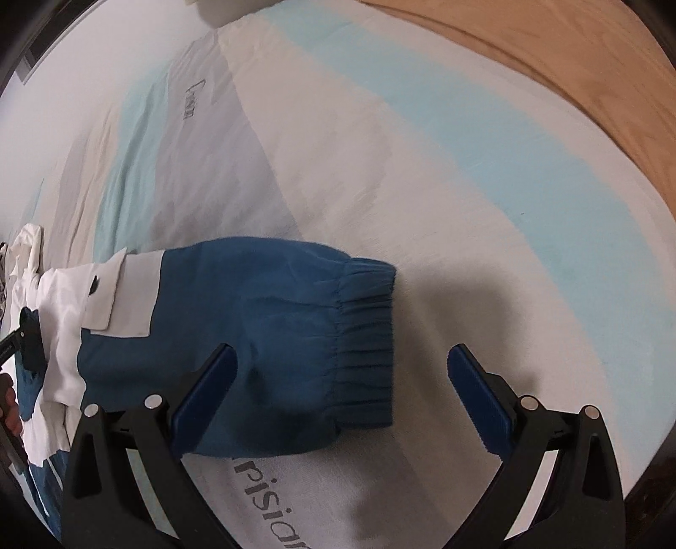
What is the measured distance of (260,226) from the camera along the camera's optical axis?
19.9cm

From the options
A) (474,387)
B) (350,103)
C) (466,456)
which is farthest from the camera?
(350,103)

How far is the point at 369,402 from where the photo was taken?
124mm

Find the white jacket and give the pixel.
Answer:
(64, 317)

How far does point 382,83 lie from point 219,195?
0.759 feet

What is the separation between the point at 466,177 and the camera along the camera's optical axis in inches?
7.25

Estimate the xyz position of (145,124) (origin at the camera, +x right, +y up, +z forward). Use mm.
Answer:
(-396, 304, 341)

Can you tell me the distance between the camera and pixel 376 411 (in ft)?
0.403

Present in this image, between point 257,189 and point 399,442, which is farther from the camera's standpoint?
point 257,189

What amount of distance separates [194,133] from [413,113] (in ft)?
0.945

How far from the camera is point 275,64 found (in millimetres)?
321

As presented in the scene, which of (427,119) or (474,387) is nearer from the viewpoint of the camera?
(474,387)

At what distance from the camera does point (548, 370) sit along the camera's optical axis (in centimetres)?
12.5

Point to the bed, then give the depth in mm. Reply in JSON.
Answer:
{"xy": [423, 169], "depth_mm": 193}

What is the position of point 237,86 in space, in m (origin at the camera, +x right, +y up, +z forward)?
(-0.172, 0.308, 0.315)

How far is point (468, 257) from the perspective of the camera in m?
0.161

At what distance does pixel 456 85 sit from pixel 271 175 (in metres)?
0.249

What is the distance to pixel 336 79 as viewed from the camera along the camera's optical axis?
271mm

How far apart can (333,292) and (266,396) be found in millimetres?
70
